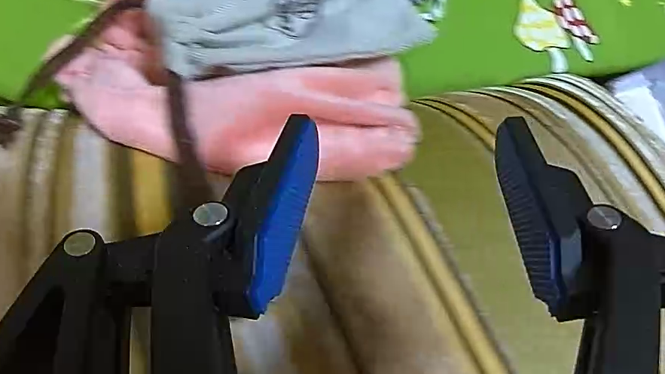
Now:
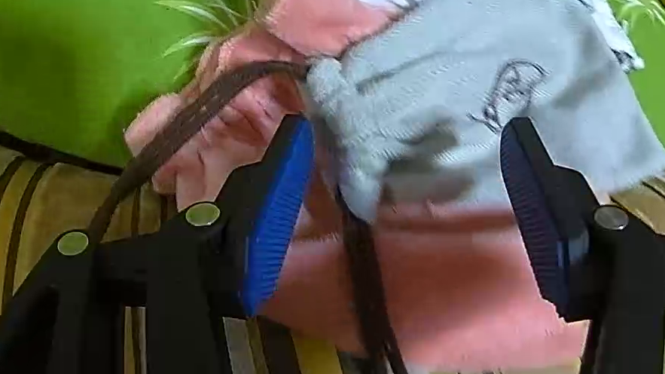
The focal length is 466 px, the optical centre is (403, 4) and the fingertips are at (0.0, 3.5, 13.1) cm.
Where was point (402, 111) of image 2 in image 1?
[204, 15]
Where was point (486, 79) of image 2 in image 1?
out of view
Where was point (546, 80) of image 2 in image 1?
out of view
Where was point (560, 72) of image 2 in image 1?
out of view
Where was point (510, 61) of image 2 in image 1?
out of view
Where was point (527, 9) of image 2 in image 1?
out of view
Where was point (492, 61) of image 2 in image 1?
out of view
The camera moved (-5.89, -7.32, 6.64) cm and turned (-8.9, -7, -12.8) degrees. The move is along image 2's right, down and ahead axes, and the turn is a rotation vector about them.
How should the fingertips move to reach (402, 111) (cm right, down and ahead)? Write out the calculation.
In image 1: (204, 15)
Lens distortion: small
Corrected for the turn = (204, 15) rotated by (8.9, 7, 12.8) degrees = (276, -93)
Disparity in y = -93 - 111 = -204 px
Pixels from centre = -93 - 4 = -97 px
Depth = (focal length × move down - pixels from centre × move ahead) / disparity = (466 × (-7.32) - (-97) × 6.64) / (-204) = (-3411.12 - (-644.08)) / (-204) = -2767.04 / (-204) = 13.6 cm
Right of the camera = (x - centre x) × depth / focal length = (402 - 403) × 13.6 / 466 = 0.0 cm
Down from the camera = (y - centre y) × depth / focal length = (111 - 4) × 13.6 / 466 = 3.1 cm
From the fingertips = (right, down, depth) - fingertips = (0.0, 3.1, 13.6) - (0.0, 3.5, 13.1) = (0.0, -0.4, 0.5) cm
Between the fingers? maybe
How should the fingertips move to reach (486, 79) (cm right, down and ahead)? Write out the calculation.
In image 1: out of view, so can't triangulate
Depth ≈ 15.0 cm
Right of the camera = (x - centre x) × depth / focal length = (486 - 403) × 15.0 / 466 = 2.7 cm
Down from the camera = (y - centre y) × depth / focal length = (79 - 4) × 15.0 / 466 = 2.4 cm
From the fingertips = (right, down, depth) - fingertips = (2.7, 2.4, 15.0) - (0.0, 3.5, 13.1) = (2.7, -1.1, 1.9) cm
Between the fingers? no
